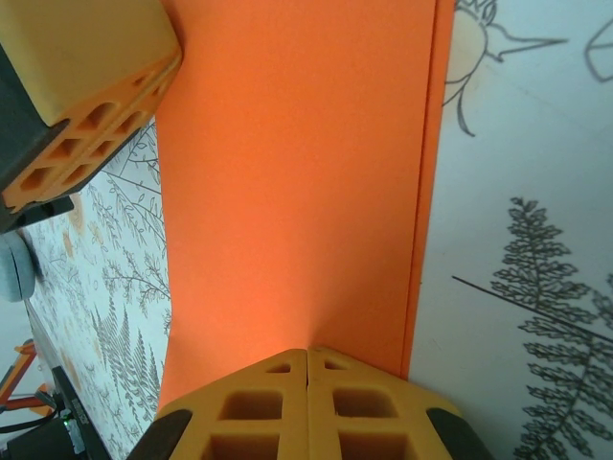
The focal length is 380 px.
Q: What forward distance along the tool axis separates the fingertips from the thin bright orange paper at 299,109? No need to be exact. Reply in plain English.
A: The thin bright orange paper at 299,109 lies ahead of the gripper tips, along the gripper axis, by 11 millimetres.
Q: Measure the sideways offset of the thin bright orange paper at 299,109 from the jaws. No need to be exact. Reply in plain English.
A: The arm's lateral step to align the jaws with the thin bright orange paper at 299,109 is 2 millimetres to the left.
